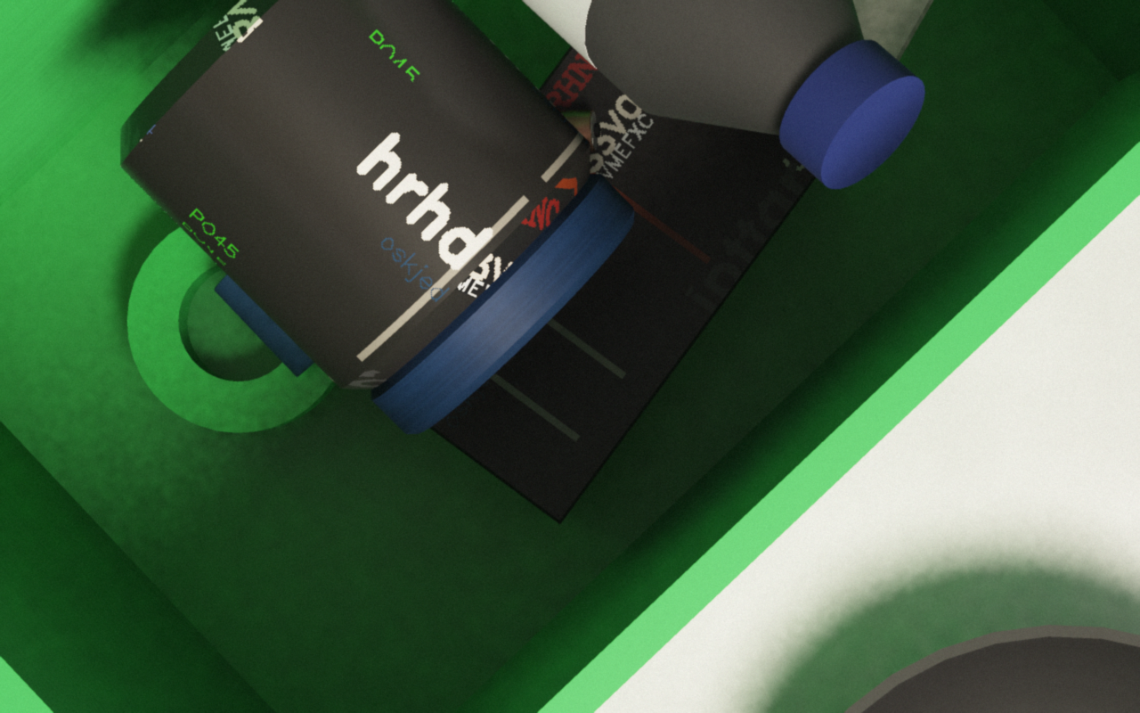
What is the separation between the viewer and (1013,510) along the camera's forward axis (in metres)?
0.81

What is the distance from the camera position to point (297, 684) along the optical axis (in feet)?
2.63

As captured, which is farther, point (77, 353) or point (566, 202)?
point (77, 353)

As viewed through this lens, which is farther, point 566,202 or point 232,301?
point 232,301

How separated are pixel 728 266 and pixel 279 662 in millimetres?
174

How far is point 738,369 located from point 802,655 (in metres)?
0.08

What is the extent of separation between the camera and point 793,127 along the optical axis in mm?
621

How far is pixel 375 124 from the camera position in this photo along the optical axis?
645mm

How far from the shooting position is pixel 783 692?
0.80 m

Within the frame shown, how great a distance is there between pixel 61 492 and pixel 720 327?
183 millimetres

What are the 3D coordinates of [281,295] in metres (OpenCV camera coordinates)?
(-0.065, -0.014, 0.664)

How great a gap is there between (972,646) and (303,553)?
18.2 cm

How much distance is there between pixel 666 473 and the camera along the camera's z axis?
0.80 metres

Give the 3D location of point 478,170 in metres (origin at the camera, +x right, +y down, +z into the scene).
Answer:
(-0.020, -0.041, 0.650)

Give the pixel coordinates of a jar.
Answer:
(378, 190)

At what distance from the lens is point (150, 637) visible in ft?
2.41

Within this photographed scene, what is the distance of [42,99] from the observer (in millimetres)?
733
